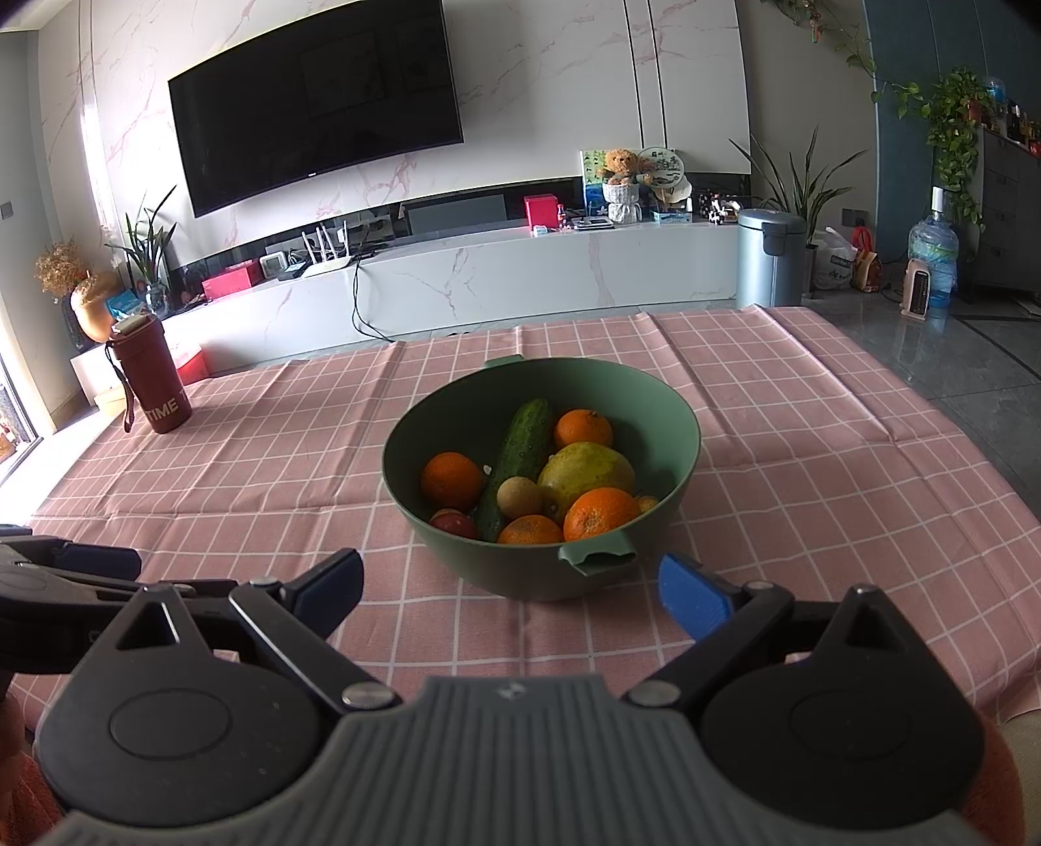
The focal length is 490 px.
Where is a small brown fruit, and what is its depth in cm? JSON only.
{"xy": [518, 496], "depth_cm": 28.3}
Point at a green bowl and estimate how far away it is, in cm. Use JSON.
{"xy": [546, 573], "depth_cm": 23.0}
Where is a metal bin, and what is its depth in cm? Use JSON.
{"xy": [770, 258], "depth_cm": 132.8}
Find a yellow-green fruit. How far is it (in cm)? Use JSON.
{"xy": [585, 472], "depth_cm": 28.9}
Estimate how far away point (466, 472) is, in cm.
31.6
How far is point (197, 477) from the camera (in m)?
0.448
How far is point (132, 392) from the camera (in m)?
0.513
